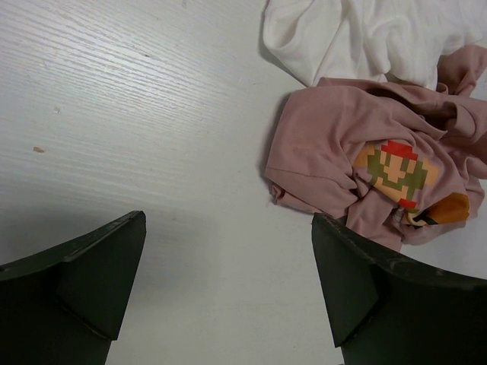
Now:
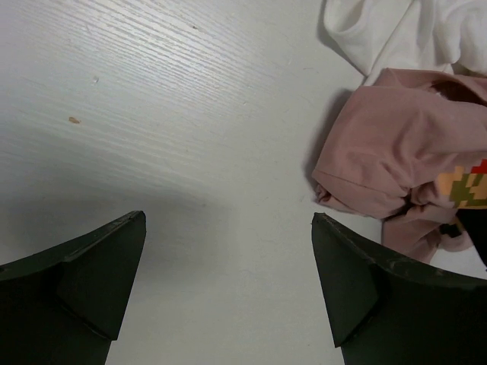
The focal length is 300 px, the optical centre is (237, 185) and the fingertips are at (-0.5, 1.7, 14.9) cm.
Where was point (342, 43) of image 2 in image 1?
[282, 59]
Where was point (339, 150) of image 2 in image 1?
[285, 147]
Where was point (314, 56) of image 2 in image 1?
[260, 72]
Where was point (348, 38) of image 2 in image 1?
[286, 53]
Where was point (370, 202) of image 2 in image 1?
[323, 194]
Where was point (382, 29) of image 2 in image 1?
[318, 45]
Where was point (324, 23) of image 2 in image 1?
[264, 41]
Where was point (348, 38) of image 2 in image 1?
[286, 53]
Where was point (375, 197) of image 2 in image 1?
[326, 186]
